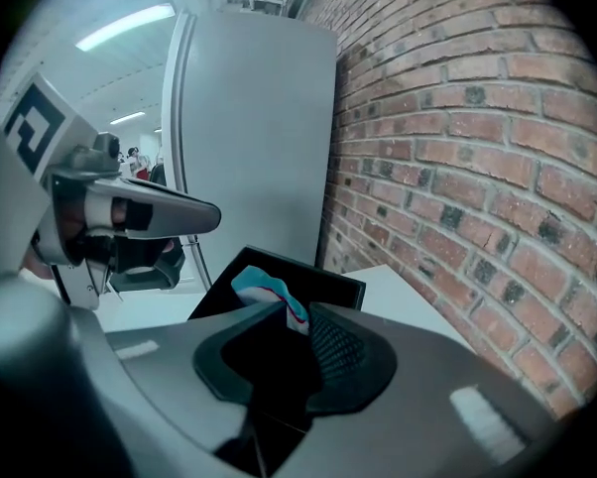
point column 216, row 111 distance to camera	307 mm
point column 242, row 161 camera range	402 mm
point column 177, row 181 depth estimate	361 mm
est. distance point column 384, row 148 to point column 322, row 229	463 mm
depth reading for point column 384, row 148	323 mm
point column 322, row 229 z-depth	732 mm
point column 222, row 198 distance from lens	438 mm
